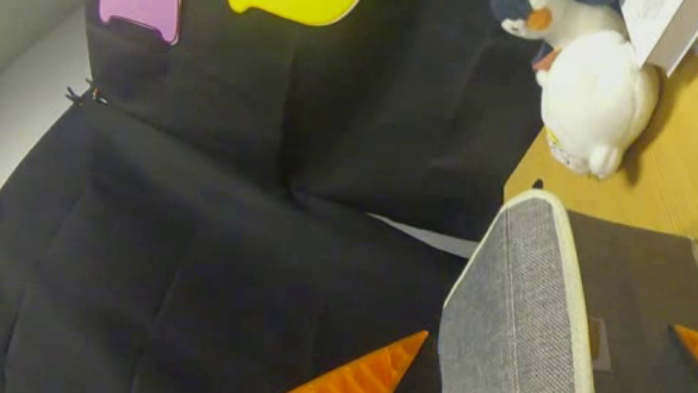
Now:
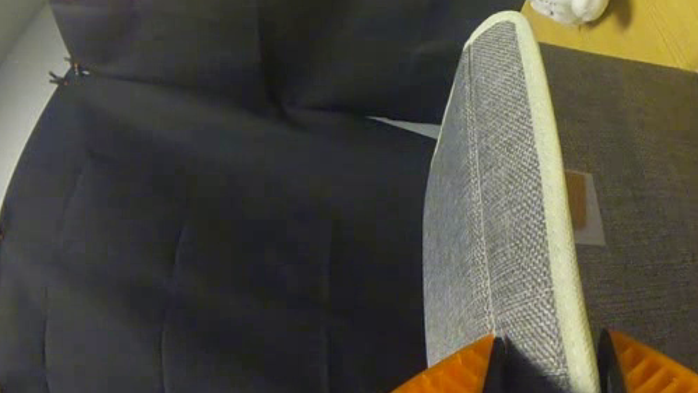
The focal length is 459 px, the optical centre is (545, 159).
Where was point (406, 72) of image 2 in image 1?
[416, 181]
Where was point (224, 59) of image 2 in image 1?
[244, 129]
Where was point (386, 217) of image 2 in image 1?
[373, 310]
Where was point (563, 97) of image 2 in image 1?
[587, 262]
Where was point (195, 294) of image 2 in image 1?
[176, 345]
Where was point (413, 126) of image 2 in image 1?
[411, 230]
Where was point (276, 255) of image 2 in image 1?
[261, 326]
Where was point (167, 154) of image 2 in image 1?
[171, 206]
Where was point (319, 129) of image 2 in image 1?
[322, 215]
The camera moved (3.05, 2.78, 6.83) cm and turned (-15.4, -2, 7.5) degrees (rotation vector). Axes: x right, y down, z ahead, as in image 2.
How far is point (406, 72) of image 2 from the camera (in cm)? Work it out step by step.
In image 1: (416, 181)
Lens distortion: too large to triangulate
Depth ≈ 102.2 cm
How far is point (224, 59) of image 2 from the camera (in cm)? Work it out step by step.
In image 1: (244, 129)
Lens distortion: too large to triangulate
Depth ≈ 89.3 cm
